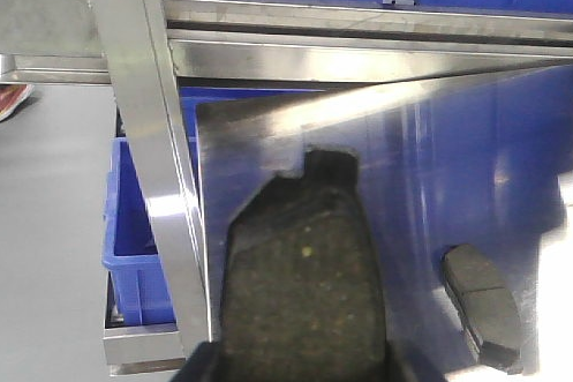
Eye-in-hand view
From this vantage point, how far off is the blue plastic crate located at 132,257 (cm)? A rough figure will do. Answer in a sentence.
From the lens, the blue plastic crate located at 132,257 is about 86 centimeters away.

